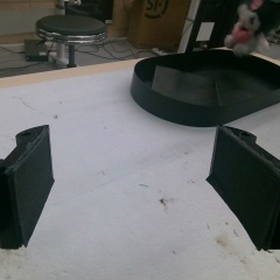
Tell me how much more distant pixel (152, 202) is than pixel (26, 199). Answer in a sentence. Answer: It's 13.3 cm farther away.
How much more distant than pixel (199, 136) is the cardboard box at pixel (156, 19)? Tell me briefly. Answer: Roughly 215.5 cm.
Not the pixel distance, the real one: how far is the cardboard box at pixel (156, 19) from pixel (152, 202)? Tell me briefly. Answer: Approximately 256.0 cm.
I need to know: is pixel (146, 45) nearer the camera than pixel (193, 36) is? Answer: No.
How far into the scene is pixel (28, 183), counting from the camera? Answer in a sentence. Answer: That's 7.7 cm.
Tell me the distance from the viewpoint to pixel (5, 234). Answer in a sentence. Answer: It's about 7.1 cm away.
